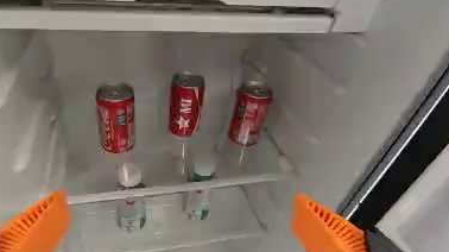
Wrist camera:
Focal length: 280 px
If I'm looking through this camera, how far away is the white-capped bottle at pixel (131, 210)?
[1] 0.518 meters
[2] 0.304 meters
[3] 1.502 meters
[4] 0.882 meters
1
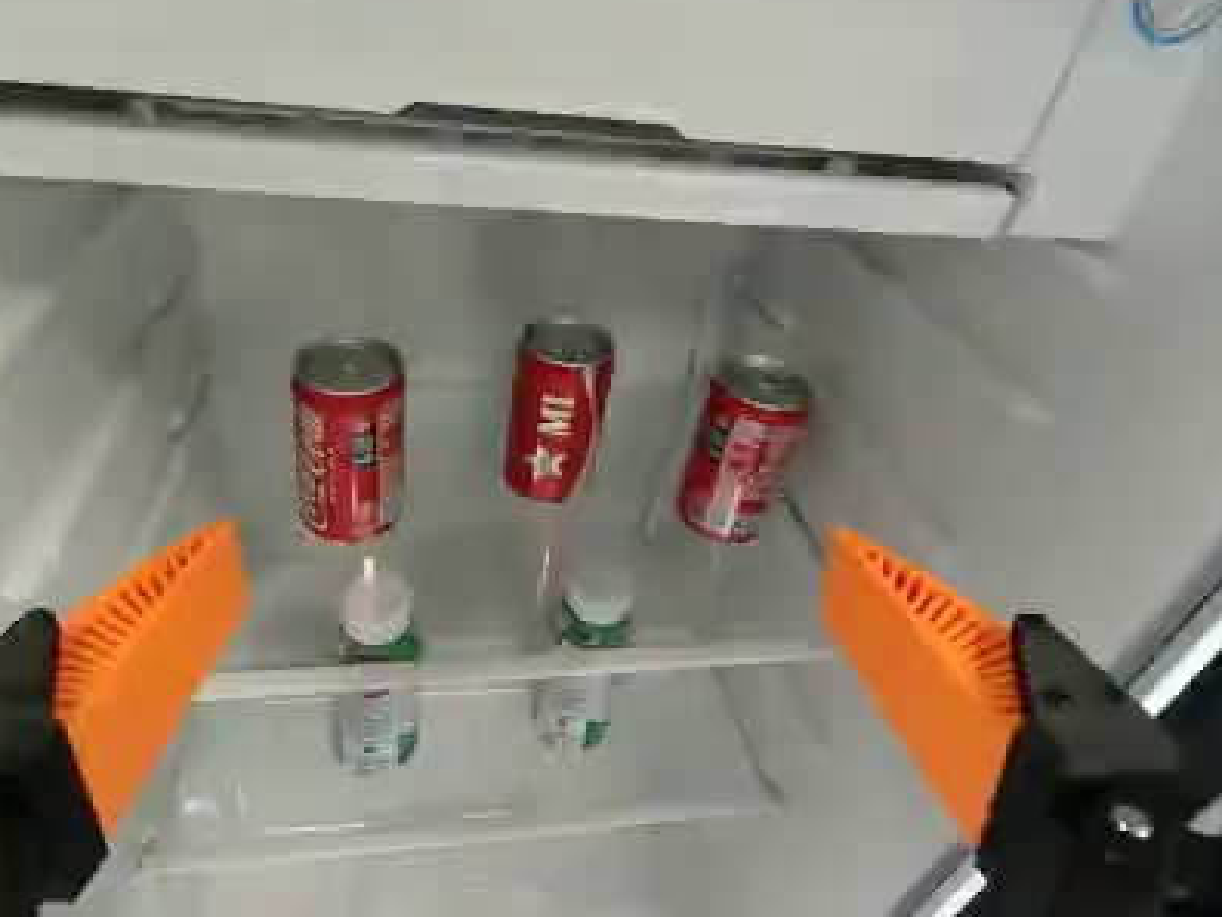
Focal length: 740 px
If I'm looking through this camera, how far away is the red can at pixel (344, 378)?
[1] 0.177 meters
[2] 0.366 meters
2
